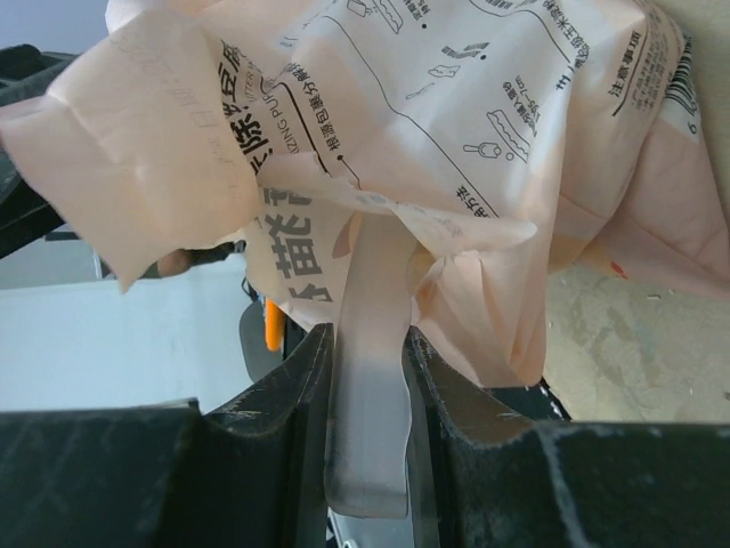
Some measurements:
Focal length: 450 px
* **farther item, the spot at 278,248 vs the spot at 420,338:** the spot at 278,248
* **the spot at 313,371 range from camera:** 0.101 m
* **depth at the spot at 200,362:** 2.394 m
